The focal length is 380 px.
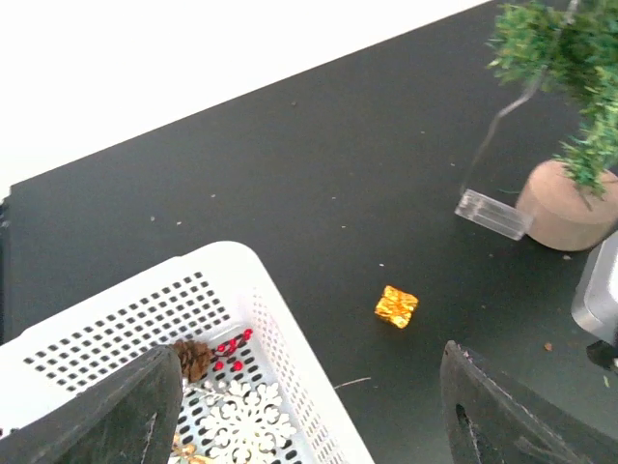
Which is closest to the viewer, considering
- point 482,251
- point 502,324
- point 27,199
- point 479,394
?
point 479,394

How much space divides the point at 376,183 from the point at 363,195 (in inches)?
1.06

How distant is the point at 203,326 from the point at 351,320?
0.153 meters

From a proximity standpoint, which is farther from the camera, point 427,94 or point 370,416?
point 427,94

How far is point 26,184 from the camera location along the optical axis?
1.870 ft

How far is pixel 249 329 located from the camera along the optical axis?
0.368 metres

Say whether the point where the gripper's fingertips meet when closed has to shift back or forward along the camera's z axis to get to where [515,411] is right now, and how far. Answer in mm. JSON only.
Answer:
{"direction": "back", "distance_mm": 34}

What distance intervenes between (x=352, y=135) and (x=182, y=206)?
0.261 m

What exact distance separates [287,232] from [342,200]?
83 millimetres

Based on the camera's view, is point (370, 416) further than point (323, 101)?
No

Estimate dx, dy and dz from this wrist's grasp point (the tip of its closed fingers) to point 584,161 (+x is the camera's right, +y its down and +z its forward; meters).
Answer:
(0.194, -0.085, 0.170)

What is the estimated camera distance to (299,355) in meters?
0.281

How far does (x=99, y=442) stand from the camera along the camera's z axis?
0.199 ft

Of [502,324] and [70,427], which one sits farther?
[502,324]

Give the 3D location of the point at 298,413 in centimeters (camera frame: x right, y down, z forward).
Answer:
(-1.0, 15.7, 33.3)

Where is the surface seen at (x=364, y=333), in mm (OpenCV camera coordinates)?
(56, 101, 391)

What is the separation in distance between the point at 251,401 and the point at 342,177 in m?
0.297

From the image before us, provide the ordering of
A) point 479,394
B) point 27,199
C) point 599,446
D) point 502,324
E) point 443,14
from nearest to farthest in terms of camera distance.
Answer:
1. point 599,446
2. point 479,394
3. point 502,324
4. point 27,199
5. point 443,14

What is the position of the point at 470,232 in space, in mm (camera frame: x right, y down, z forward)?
(188, -3, 442)

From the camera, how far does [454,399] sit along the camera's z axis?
85mm

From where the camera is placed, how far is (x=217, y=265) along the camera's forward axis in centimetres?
34.4

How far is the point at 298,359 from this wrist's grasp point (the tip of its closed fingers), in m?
0.195

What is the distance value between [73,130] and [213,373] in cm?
42.8

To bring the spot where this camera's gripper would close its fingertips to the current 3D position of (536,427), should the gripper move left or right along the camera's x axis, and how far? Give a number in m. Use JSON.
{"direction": "right", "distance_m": 0.033}

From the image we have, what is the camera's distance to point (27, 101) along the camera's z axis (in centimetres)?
50.1

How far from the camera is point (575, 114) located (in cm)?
52.6

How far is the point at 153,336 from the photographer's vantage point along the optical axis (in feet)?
1.193
